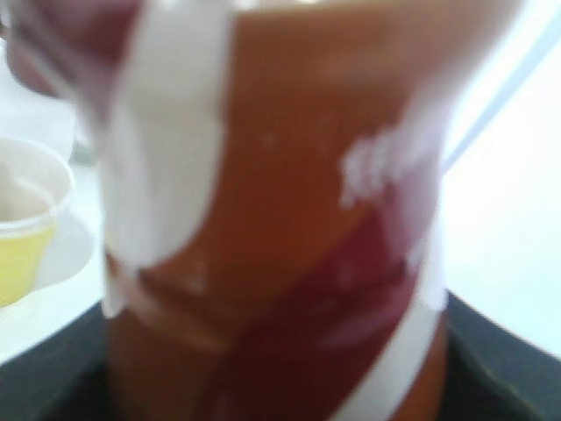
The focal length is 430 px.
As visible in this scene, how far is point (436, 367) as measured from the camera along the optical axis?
0.075 m

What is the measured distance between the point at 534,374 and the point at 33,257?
0.751ft

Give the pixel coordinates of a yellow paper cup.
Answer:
(22, 229)

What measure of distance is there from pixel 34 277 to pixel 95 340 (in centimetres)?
17.6

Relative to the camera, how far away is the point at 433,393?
3.07 inches

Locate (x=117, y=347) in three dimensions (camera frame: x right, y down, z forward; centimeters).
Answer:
(-3.0, 2.7, 7.8)

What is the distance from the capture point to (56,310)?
214 millimetres

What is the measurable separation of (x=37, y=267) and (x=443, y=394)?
0.220 meters

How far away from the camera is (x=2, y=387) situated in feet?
0.208

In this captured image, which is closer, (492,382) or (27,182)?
(492,382)

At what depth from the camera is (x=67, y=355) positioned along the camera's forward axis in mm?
73

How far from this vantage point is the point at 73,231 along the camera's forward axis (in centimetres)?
25.4

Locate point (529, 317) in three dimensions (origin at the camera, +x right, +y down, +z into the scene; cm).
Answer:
(17.3, 8.6, 30.4)

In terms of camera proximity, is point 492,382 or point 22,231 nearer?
point 492,382

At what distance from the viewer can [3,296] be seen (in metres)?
0.208

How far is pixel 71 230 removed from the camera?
255 millimetres

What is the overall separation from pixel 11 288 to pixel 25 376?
0.173 m
